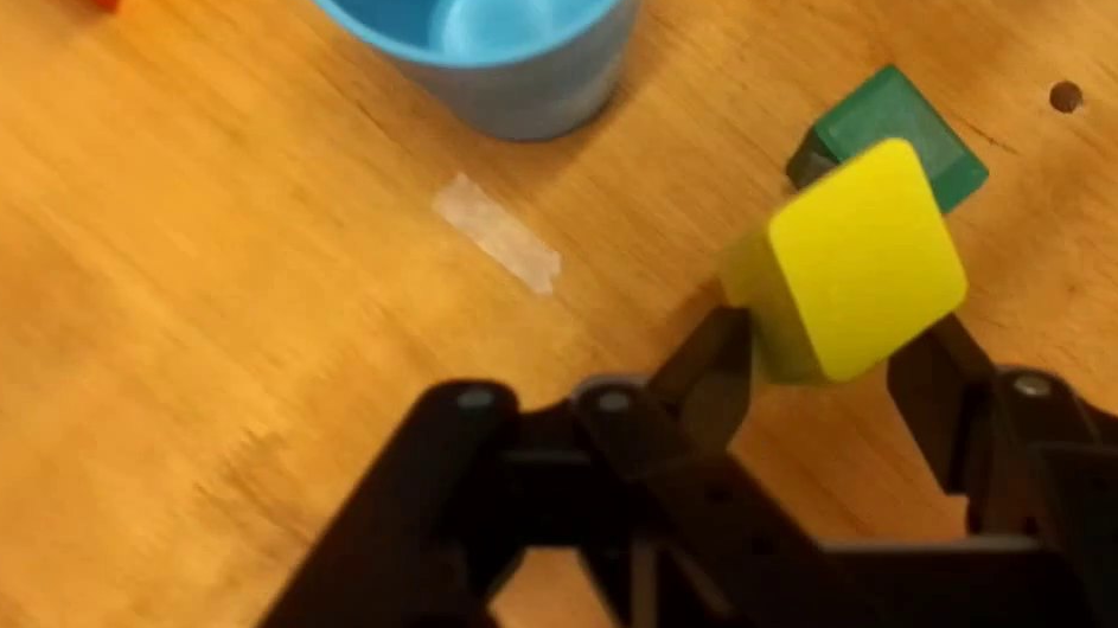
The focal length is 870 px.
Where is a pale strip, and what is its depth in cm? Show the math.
Pixel: (497, 234)
Opposite edges: (443, 187), (554, 280)
Span in the image = sqrt((554 - 443)^2 + (280 - 187)^2) = 145 px
Physical span ≈ 4.2 cm
Distance from the camera = focal length * physical span / span in the image = 870 * 4.2 / 145 = 25.2 cm
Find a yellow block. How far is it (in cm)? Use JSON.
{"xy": [868, 262], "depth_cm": 13.7}
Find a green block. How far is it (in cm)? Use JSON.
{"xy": [892, 116], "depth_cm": 21.2}
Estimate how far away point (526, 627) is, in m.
0.099
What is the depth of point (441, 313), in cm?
24.5
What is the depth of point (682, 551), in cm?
8.9
